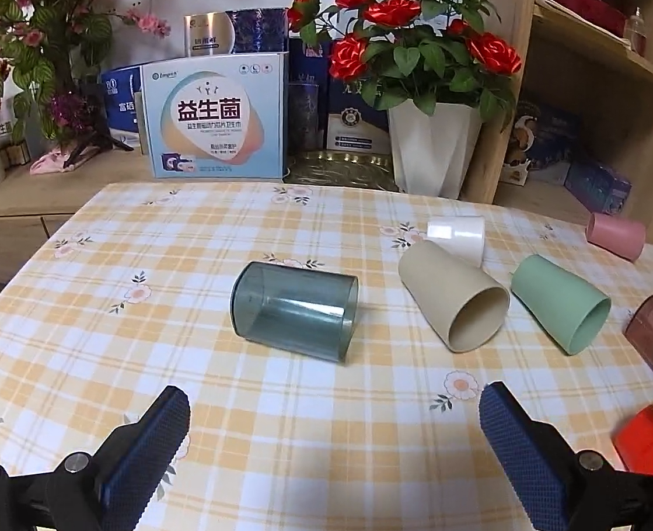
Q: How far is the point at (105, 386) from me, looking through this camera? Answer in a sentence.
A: The point at (105, 386) has a depth from the camera of 10 in.
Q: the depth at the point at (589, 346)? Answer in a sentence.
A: Along the camera's viewing axis, the point at (589, 346) is 12 in out.
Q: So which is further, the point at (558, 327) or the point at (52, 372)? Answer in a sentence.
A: Given the point at (558, 327) and the point at (52, 372), the farther one from the lens is the point at (558, 327).
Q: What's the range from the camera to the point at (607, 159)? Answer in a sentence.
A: The camera depth at the point at (607, 159) is 26 in.
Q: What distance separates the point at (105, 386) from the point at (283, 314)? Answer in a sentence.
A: Between the point at (105, 386) and the point at (283, 314), the distance is 7 in.
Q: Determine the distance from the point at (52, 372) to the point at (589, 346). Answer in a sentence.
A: The point at (52, 372) and the point at (589, 346) sit about 22 in from each other.
